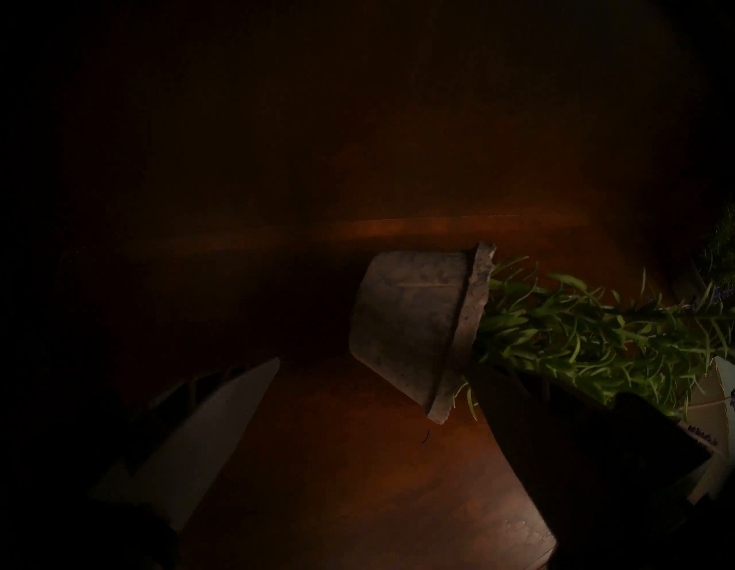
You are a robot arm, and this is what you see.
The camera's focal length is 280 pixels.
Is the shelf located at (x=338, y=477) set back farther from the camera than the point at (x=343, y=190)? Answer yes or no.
no

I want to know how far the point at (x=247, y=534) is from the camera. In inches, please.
4.7 inches

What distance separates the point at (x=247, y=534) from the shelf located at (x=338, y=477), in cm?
5.7 centimetres

